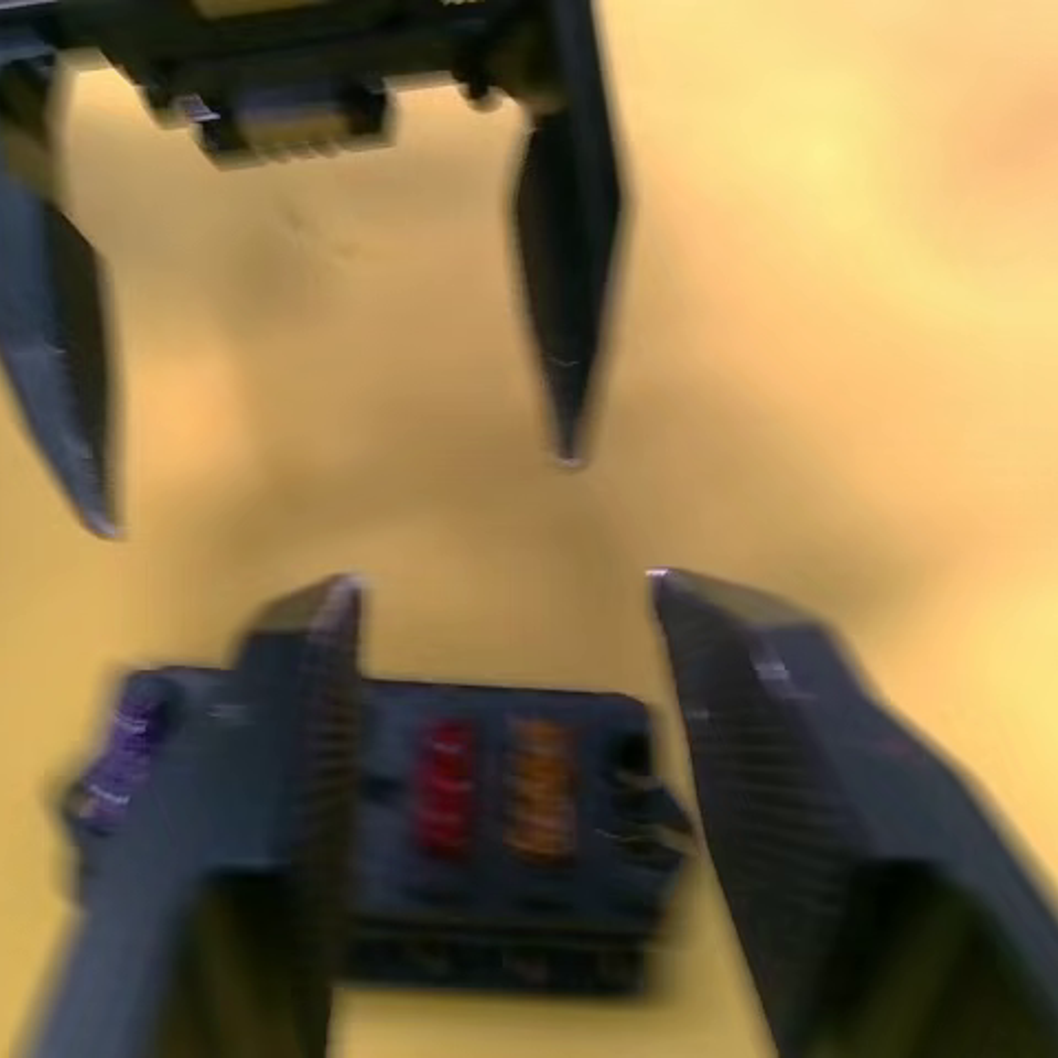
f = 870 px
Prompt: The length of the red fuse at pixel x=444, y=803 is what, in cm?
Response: 2.1 centimetres

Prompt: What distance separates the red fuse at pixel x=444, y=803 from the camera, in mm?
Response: 135 millimetres

